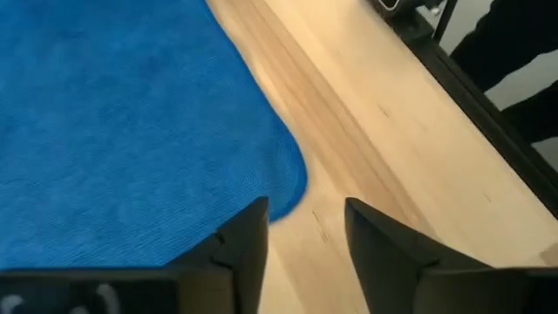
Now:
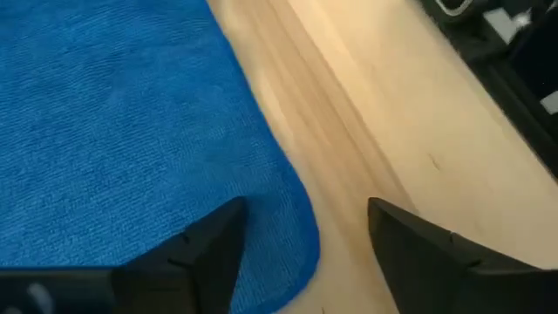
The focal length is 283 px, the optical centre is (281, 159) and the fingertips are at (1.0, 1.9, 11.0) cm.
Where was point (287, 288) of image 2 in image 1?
[285, 204]
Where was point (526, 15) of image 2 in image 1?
[437, 7]
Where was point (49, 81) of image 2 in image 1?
[107, 79]
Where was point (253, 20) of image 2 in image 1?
[246, 22]
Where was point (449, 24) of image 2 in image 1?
[391, 18]
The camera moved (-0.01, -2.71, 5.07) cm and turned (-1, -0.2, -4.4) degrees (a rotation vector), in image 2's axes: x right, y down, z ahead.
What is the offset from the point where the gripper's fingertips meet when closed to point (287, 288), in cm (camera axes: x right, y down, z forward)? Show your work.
Same point in image 1: (285, 204)
Lens distortion: small
Corrected for the turn = (285, 204) rotated by (1, 0.2, 4.4) degrees = (283, 199)
Disparity in y = 199 − 288 = -89 px
Pixels from centre = 199 − 159 = 40 px
Depth = (focal length × move down − pixels from centre × move ahead) ÷ disparity = (283 × (-2.71) − 40 × 5.07) ÷ (-89) = (-766.93 − 202.8) ÷ (-89) = -969.73 ÷ (-89) = 10.9 cm
Right of the camera = (x − centre x) × depth ÷ focal length = (287 − 281) × 10.9 ÷ 283 = 0.2 cm
Down from the camera = (y − centre y) × depth ÷ focal length = (288 − 159) × 10.9 ÷ 283 = 5.0 cm
From the fingertips = (right, down, depth) − fingertips = (0.2, 5.0, 10.9) − (1.0, 1.9, 11.0) = (-0.8, 3.1, -0.1) cm
If I closed now, would that point be between the fingertips? no
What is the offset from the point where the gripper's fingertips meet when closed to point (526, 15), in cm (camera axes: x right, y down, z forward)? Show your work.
Same point in image 1: (437, 7)
Lens distortion: small
Corrected for the turn = (437, 7) rotated by (1, 0.2, 4.4) degrees = (451, 13)
Disparity in x = 451 − 526 = -75 px
Pixels from centre = 451 − 281 = 170 px
Depth = (focal length × move right − pixels from centre × move ahead) ÷ disparity = (283 × (-0.01) − 170 × 5.07) ÷ (-75) = (-2.83 − 861.9) ÷ (-75) = -864.73 ÷ (-75) = 11.5 cm
Right of the camera ≈ 10.1 cm
Down from the camera ≈ -5.9 cm
From the fingertips = (right, down, depth) − fingertips = (10.1, -5.9, 11.5) − (1.0, 1.9, 11.0) = (9.1, -7.8, 0.5) cm
If I closed now, would that point be between the fingertips? no
